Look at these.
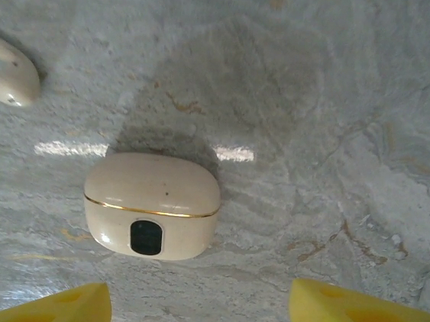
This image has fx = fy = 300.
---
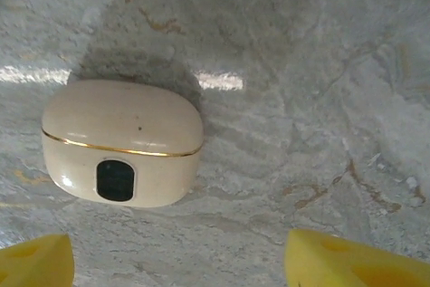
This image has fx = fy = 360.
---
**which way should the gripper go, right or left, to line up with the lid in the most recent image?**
left

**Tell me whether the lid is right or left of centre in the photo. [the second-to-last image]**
left

